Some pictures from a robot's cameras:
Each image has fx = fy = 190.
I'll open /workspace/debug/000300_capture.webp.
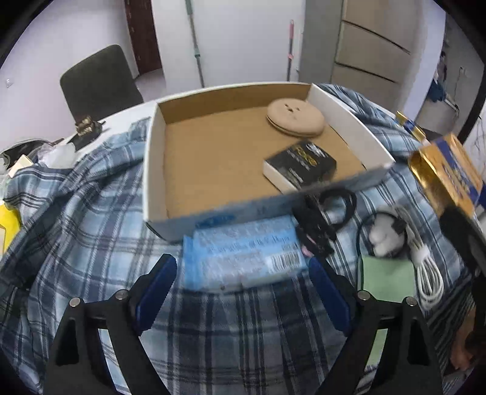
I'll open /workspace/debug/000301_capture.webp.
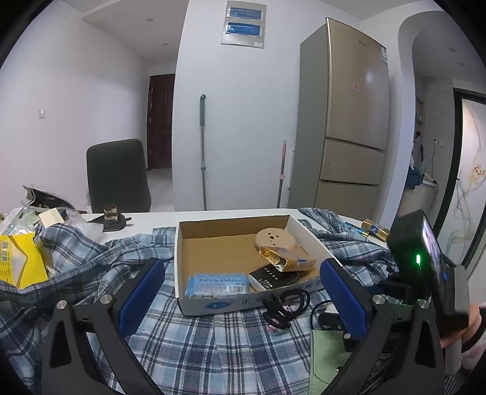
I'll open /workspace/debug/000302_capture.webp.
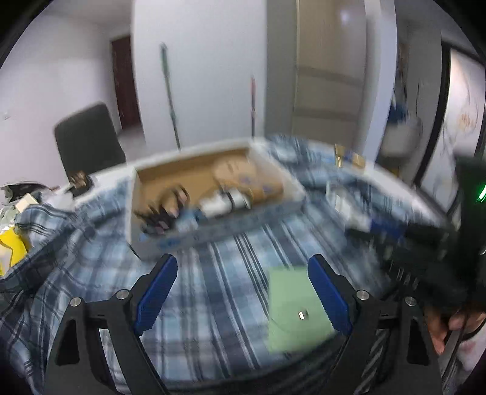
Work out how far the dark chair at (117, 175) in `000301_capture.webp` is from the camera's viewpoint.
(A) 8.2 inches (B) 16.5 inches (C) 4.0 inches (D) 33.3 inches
D

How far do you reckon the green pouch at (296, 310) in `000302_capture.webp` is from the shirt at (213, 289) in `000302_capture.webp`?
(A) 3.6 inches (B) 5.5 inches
A

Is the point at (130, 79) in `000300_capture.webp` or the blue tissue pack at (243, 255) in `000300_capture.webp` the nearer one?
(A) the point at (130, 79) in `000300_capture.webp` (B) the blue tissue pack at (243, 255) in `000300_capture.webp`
B

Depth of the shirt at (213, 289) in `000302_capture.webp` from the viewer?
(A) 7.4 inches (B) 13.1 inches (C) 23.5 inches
A

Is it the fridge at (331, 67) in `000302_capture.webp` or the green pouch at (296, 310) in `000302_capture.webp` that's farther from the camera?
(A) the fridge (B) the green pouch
A

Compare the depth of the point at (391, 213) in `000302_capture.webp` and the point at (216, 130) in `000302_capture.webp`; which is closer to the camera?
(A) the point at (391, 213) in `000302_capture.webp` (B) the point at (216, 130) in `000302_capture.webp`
A

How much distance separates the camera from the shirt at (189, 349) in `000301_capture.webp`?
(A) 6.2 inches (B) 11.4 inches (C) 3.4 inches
A

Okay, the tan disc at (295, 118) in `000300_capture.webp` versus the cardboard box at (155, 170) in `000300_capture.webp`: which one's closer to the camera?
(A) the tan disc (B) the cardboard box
B

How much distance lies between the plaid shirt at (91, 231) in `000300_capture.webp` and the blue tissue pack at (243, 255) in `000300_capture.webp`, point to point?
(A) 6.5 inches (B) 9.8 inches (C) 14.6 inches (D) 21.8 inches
A

